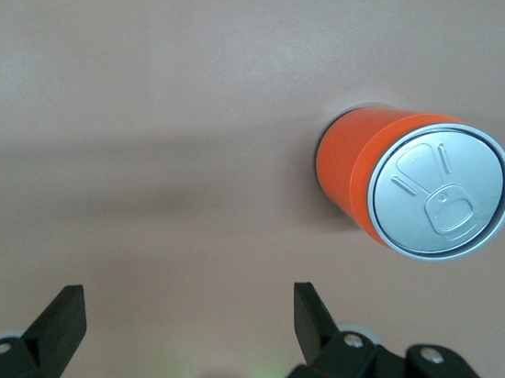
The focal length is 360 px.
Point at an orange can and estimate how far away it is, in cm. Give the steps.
Position in the image: (416, 176)
Edge pixels: (401, 254), (421, 113)
Apparent size = sqrt((421 - 401)**2 + (254 - 113)**2) = 142 px
Real size ~ 16.9 cm
Depth = focal length * real size / apparent size = 360 * 16.9 / 142 = 42.8 cm
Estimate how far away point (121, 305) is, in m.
0.674
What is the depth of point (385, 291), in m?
0.651
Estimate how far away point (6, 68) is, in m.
0.592
